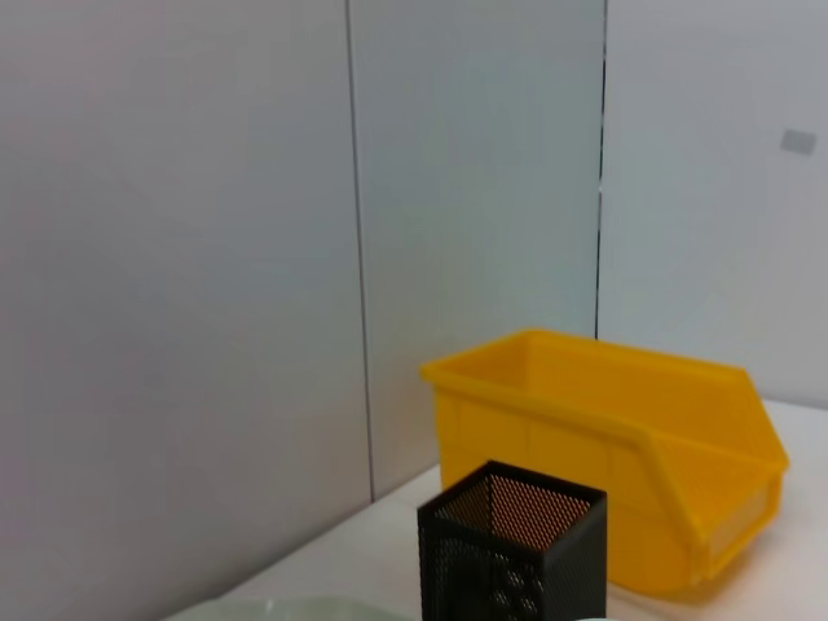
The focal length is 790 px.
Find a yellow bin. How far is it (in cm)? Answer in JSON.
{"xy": [621, 452], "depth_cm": 47.7}
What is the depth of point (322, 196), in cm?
55.5
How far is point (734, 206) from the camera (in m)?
0.823
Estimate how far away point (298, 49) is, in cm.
52.2
